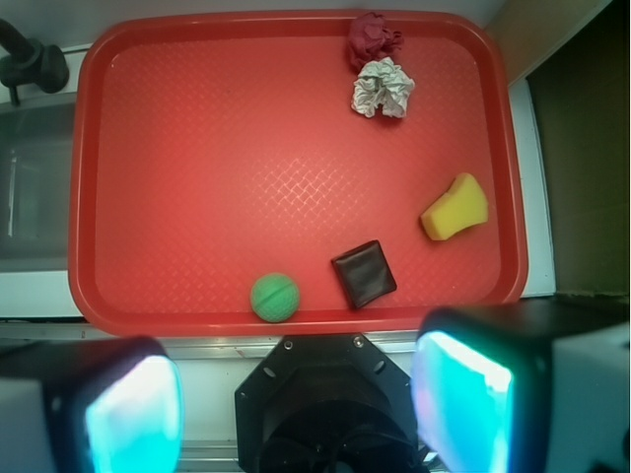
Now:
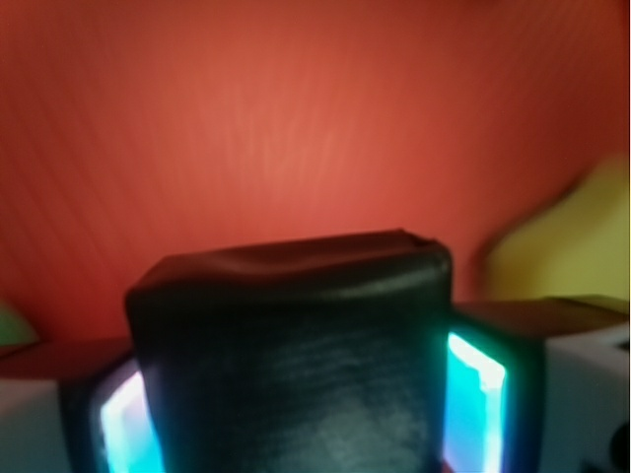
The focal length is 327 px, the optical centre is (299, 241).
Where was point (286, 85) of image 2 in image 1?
[329, 176]
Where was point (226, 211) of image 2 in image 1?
[322, 226]
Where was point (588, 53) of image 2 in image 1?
[451, 110]
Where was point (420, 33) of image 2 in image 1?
[371, 139]
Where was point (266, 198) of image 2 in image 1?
[334, 218]
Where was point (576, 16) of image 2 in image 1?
[441, 95]
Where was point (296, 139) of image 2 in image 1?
[338, 194]
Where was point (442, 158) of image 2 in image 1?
[394, 182]
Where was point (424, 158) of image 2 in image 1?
[387, 185]
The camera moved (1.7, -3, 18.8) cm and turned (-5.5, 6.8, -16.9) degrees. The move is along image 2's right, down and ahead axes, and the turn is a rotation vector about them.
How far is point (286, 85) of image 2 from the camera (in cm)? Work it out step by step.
In image 1: (329, 176)
Lens distortion: small
Corrected for the turn = (329, 176) rotated by (5.5, -6.8, 16.9) degrees = (313, 150)
Disparity in y = 150 - 85 = 65 px
Pixels from centre = 150 - 241 = -91 px
Depth = (focal length × move down - pixels from centre × move ahead) / disparity = (327 × (-3) - (-91) × 18.8) / 65 = (-981 - (-1710.8)) / 65 = 729.8 / 65 = 11.2 cm
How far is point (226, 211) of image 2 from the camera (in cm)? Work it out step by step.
In image 1: (322, 226)
Lens distortion: small
Corrected for the turn = (322, 226) rotated by (5.5, -6.8, 16.9) degrees = (292, 196)
Disparity in x = 292 - 226 = 66 px
Pixels from centre = 292 - 299 = -7 px
Depth = (focal length × move right - pixels from centre × move ahead) / disparity = (327 × 1.7 - (-7) × 18.8) / 66 = (555.9 - (-131.6)) / 66 = 687.5 / 66 = 10.4 cm
